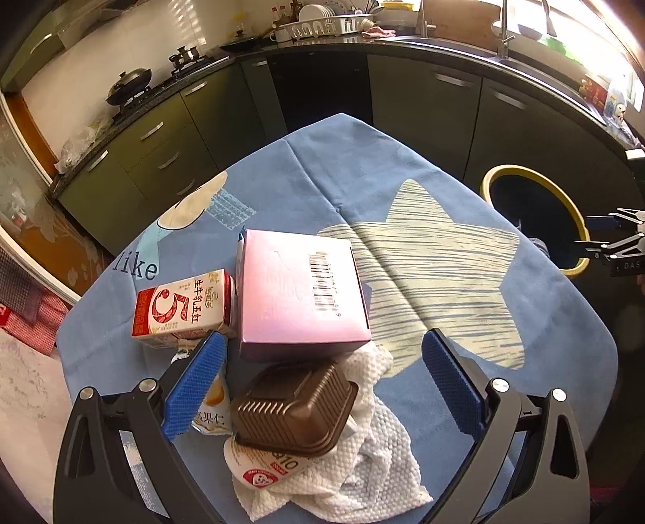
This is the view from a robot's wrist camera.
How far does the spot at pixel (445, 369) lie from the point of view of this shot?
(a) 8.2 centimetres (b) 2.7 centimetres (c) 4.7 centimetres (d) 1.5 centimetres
a
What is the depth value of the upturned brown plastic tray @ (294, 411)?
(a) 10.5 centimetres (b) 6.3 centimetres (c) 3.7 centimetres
a
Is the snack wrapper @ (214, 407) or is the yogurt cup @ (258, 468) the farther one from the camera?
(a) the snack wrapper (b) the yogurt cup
a
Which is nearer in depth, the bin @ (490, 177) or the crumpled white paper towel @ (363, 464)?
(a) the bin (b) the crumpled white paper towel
b
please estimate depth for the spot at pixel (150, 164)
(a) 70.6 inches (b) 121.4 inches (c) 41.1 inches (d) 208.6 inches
c
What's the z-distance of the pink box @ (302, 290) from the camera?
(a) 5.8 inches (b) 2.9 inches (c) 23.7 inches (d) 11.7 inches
a
